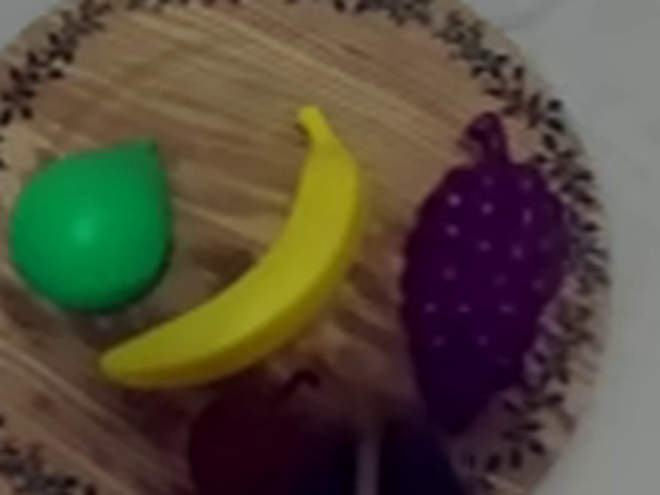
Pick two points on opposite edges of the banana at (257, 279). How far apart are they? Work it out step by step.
True size ≈ 12.1 cm
Opposite edges: (172, 385), (354, 159)
Size in pixels = √((354 − 172)² + (385 − 159)²) = 290 px
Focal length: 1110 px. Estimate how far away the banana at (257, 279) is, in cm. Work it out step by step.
Depth = focal length × true size ÷ size in pixels = 1110 × 12.1 ÷ 290 = 46.3 cm
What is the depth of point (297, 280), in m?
0.439
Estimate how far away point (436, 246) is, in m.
0.440
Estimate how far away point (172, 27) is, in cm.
49.9
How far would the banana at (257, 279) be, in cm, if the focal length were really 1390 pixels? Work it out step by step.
Depth = focal length × true size ÷ size in pixels = 1390 × 12.1 ÷ 290 = 58.0 cm
